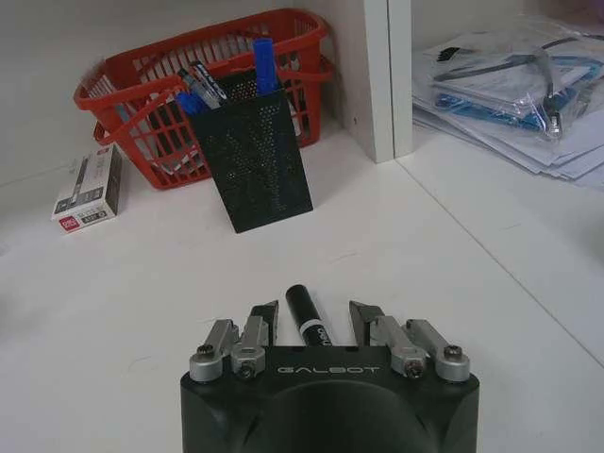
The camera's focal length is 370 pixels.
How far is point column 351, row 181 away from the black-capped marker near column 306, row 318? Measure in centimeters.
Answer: 16.5 cm
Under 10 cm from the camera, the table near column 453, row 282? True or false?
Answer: false
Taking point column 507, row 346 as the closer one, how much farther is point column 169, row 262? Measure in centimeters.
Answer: 11.2 cm
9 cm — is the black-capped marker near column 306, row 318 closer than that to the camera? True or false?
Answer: false
